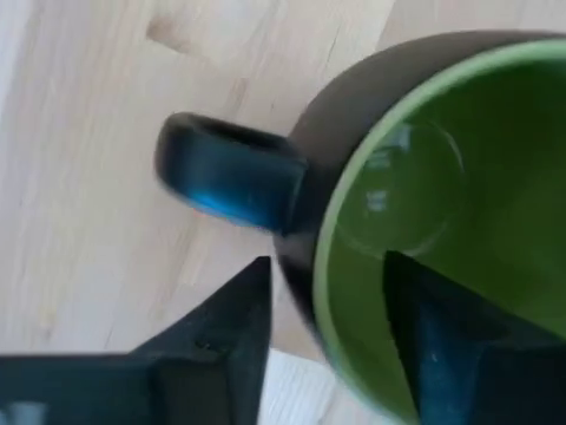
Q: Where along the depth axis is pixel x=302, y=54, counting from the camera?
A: ~16.9cm
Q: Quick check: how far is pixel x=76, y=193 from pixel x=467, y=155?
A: ~16.9cm
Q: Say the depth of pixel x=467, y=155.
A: ~15.0cm
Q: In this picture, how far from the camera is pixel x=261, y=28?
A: ~16.6cm
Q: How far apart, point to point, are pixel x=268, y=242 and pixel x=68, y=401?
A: ~14.6cm
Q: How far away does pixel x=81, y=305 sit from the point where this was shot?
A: ~18.3cm
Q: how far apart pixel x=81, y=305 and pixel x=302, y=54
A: ~15.5cm
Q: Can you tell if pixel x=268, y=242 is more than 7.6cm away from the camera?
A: yes
